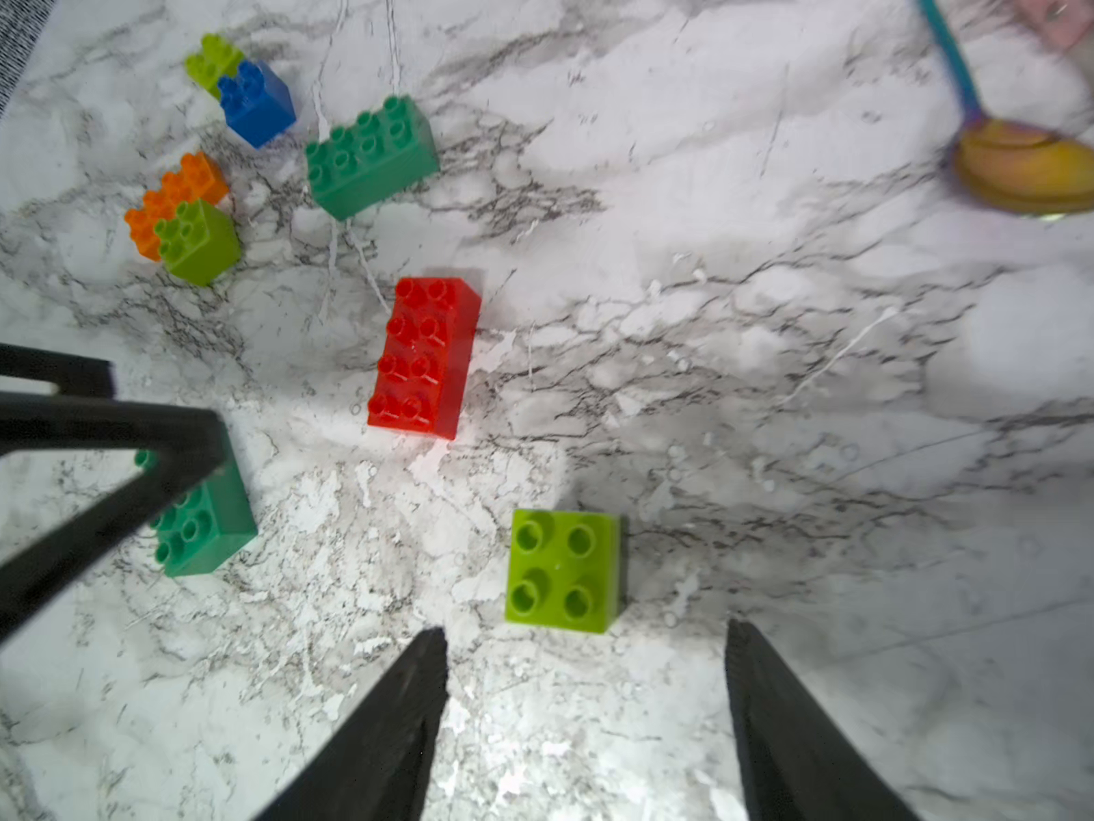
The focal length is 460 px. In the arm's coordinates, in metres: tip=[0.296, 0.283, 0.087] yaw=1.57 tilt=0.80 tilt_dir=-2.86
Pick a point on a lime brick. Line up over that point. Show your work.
Lime brick: at (563, 568)
Spot straight below the gripper: (642, 612)
Error right in the image ≈ -0.017 m
Error up in the image ≈ 0.015 m
Image right, in the arm's axes = (cos(yaw), sin(yaw)) = (cos(1.57), sin(1.57)) = (0.001, 1.000)
Image up, in the arm's axes = (-sin(yaw), cos(yaw)) = (-1.000, 0.001)
Move = error right × image right + error up × image up = -0.017 × (0.001, 1.000) + 0.015 × (-1.000, 0.001) = (-0.015, -0.017) m
Goal = tip + move = (0.296, 0.283) + (-0.015, -0.017) = (0.281, 0.266) m
Length of the move = √((-0.015)² + (-0.017)²) = 0.023 m
Lined up before moving (within 0.02 m)? 0.023 ≥ 0.02, so no
